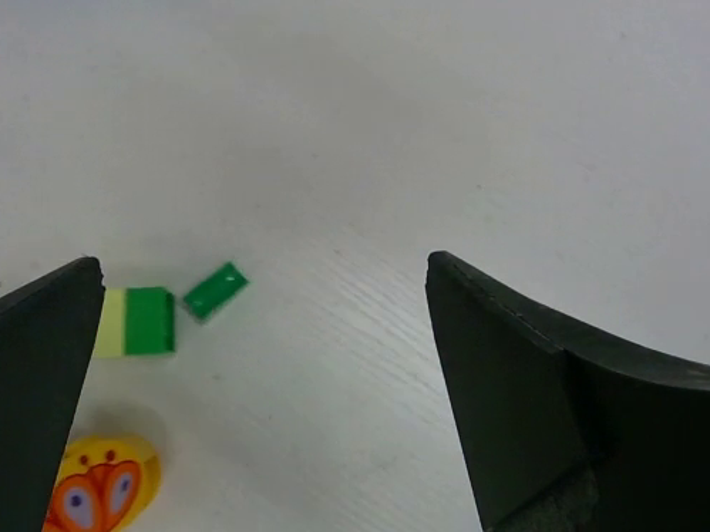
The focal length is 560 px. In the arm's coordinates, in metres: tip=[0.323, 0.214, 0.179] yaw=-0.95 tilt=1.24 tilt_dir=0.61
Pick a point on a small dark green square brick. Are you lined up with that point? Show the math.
Small dark green square brick: at (148, 312)
Where the gripper would land if it went straight down: (270, 338)
Error right in the image: about -0.057 m
Error up in the image: about 0.009 m
Image right, in the arm's axes = (cos(yaw), sin(yaw)) = (cos(-0.95), sin(-0.95)) = (0.582, -0.813)
Image up, in the arm's axes = (-sin(yaw), cos(yaw)) = (0.813, 0.582)
Move = error right * image right + error up * image up = -0.057 * (0.582, -0.813) + 0.009 * (0.813, 0.582) = (-0.026, 0.052) m
Goal = tip + move = (0.323, 0.214) + (-0.026, 0.052) = (0.297, 0.266) m
Length of the move = sqrt((-0.026)^2 + 0.052^2) = 0.058 m
Lined up (within 0.02 m)? 0.058 >= 0.02, so no
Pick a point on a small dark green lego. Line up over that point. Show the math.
Small dark green lego: at (215, 290)
Where the gripper would land if it went straight down: (270, 338)
Error right in the image: about -0.028 m
Error up in the image: about 0.023 m
Image right, in the arm's axes = (cos(yaw), sin(yaw)) = (cos(-0.95), sin(-0.95)) = (0.582, -0.813)
Image up, in the arm's axes = (-sin(yaw), cos(yaw)) = (0.813, 0.582)
Move = error right * image right + error up * image up = -0.028 * (0.582, -0.813) + 0.023 * (0.813, 0.582) = (0.002, 0.036) m
Goal = tip + move = (0.323, 0.214) + (0.002, 0.036) = (0.325, 0.250) m
Length of the move = sqrt(0.002^2 + 0.036^2) = 0.036 m
Lined up already (within 0.02 m)? 0.036 >= 0.02, so no
